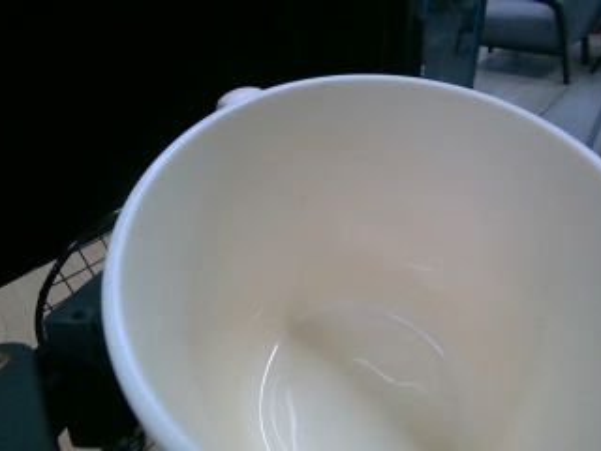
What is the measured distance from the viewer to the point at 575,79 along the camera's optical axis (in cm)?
285.7

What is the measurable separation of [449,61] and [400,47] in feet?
2.030

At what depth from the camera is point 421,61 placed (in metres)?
1.313

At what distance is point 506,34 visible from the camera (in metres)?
2.584

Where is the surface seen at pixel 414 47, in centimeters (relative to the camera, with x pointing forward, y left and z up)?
(125.0, -35.5, 55.5)

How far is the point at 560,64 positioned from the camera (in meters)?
3.137

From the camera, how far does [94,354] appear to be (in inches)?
2.61

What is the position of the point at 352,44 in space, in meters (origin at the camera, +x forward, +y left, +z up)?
(1.019, -0.131, 0.457)

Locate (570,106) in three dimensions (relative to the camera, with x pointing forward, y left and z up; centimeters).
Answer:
(244.5, -170.0, 75.4)

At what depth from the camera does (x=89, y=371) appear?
6.7 cm

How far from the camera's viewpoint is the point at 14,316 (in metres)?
0.409

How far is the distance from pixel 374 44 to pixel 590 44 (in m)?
3.493

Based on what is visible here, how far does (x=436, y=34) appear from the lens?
5.116 ft

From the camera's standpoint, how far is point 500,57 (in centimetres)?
340.6
